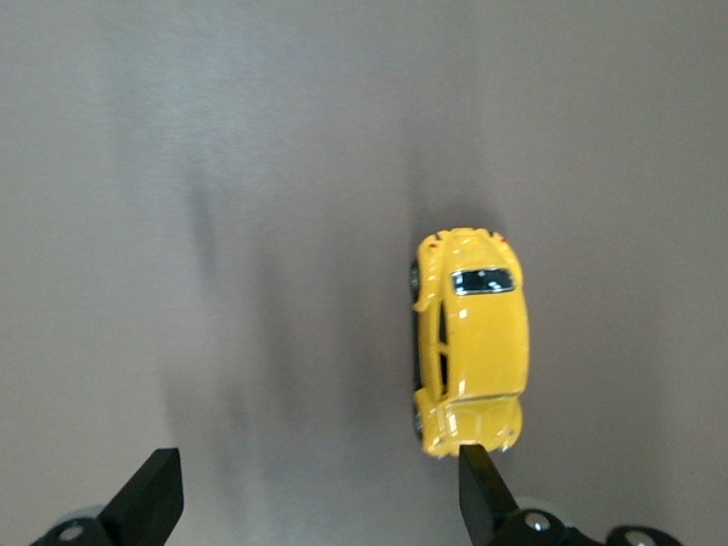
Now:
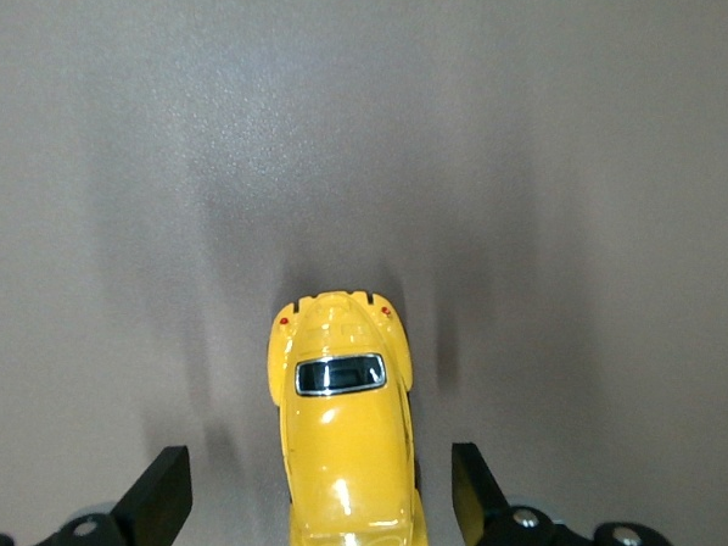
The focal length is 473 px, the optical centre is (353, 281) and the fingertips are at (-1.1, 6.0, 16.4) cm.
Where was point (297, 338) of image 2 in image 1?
[446, 256]
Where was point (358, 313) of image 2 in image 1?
[486, 242]
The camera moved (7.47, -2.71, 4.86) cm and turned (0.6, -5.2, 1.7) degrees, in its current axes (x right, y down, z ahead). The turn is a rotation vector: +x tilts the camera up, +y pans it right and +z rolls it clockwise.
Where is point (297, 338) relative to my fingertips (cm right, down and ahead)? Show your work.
In image 1: (446, 256)
Lens distortion: small
Corrected for the turn = (446, 256) rotated by (-0.6, 5.2, -1.7) degrees = (491, 257)
Parallax in x = 491 - 297 = 194 px
Pixels from centre = 491 - 353 = 138 px
Depth = (focal length · move right - pixels from centre · move ahead) / parallax = (473 · 7.47 - 138 · 4.86) / 194 = (3533.31 - 670.68) / 194 = 2862.63 / 194 = 14.8 cm
Right of the camera = (x - centre x) · depth / focal length = (297 - 353) · 14.8 / 473 = -1.8 cm
Down from the camera = (y - centre y) · depth / focal length = (338 - 281) · 14.8 / 473 = 1.8 cm
From the fingertips = (right, down, depth) - fingertips = (-1.8, 1.8, 14.8) - (-1.1, 6.0, 16.4) = (-0.7, -4.2, -1.6) cm
Between the fingers? no
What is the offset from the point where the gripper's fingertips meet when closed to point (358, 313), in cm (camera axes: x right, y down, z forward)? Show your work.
In image 1: (486, 242)
Lens distortion: small
Corrected for the turn = (486, 242) rotated by (-0.6, 5.2, -1.7) degrees = (532, 241)
Parallax in x = 532 - 358 = 174 px
Pixels from centre = 532 - 353 = 179 px
Depth = (focal length · move right - pixels from centre · move ahead) / parallax = (473 · 7.47 - 179 · 4.86) / 174 = (3533.31 - 869.94) / 174 = 2663.37 / 174 = 15.3 cm
Right of the camera = (x - centre x) · depth / focal length = (358 - 353) · 15.3 / 473 = 0.2 cm
Down from the camera = (y - centre y) · depth / focal length = (313 - 281) · 15.3 / 473 = 1.0 cm
From the fingertips = (right, down, depth) - fingertips = (0.2, 1.0, 15.3) - (-1.1, 6.0, 16.4) = (1.3, -5.0, -1.1) cm
Between the fingers? no
